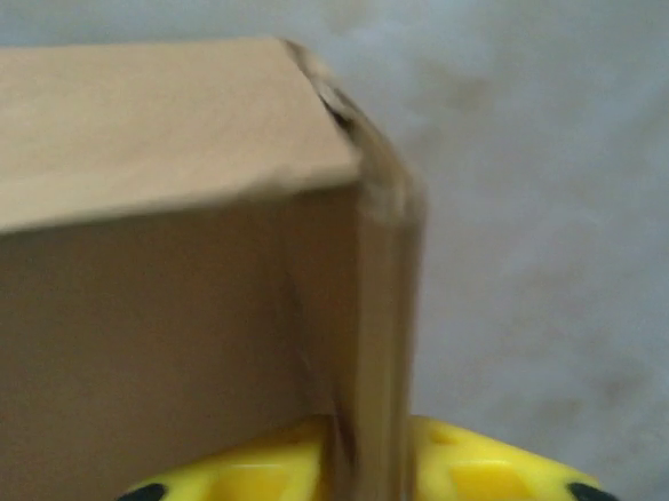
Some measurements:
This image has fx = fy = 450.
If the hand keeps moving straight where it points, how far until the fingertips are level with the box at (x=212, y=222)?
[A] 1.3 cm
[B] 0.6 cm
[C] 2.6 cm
[C] 2.6 cm
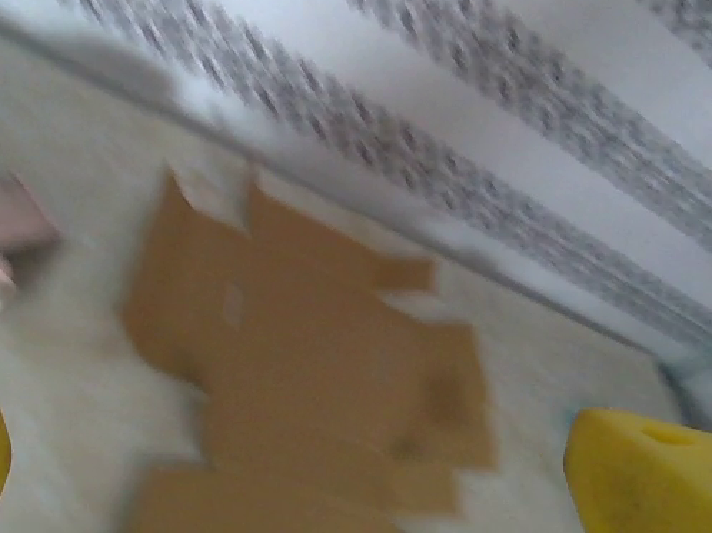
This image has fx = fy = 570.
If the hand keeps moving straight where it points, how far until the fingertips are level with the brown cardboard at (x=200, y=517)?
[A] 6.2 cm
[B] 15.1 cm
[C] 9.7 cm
[B] 15.1 cm
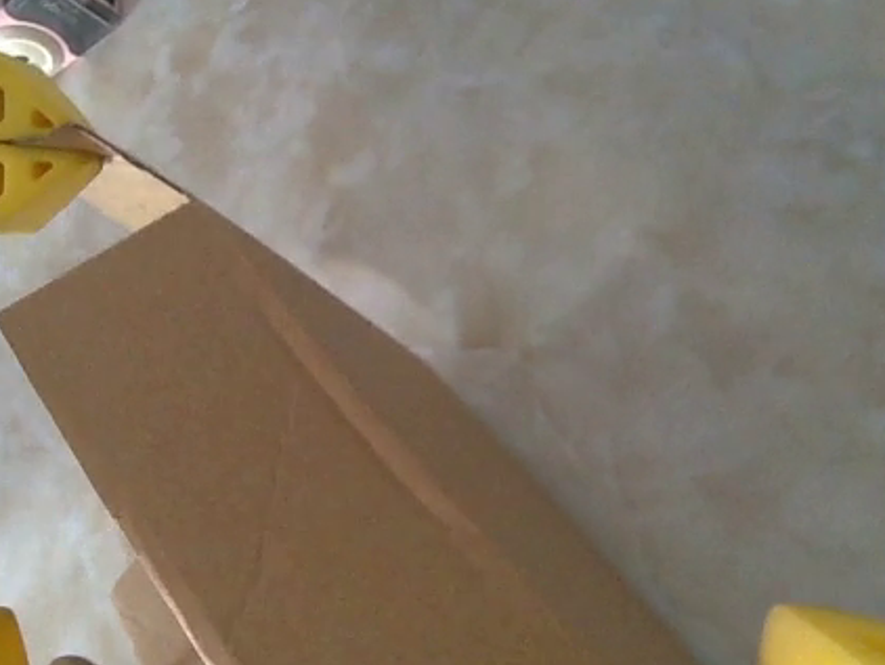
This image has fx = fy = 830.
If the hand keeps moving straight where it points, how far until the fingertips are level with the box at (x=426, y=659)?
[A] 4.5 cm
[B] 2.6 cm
[B] 2.6 cm
